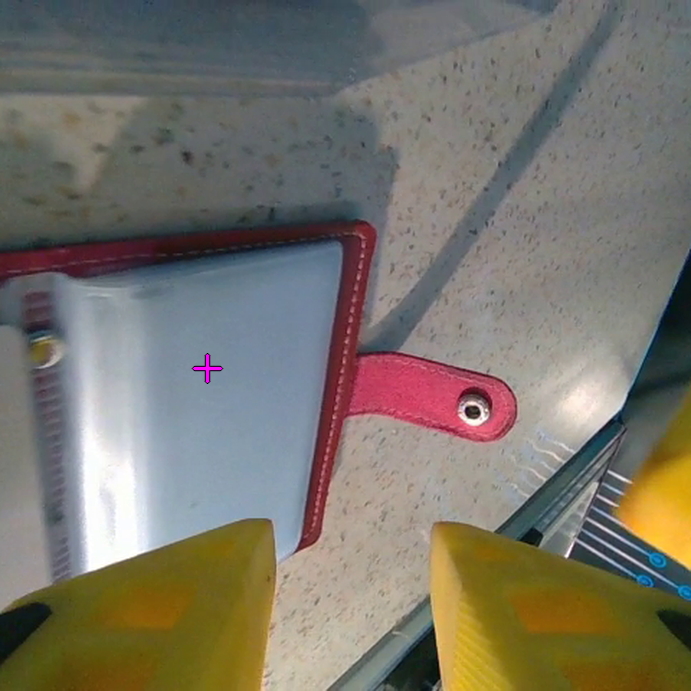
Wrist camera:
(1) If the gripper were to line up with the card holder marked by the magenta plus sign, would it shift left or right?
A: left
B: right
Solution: A
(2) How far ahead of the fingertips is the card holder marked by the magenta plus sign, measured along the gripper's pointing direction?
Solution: 2.9 centimetres
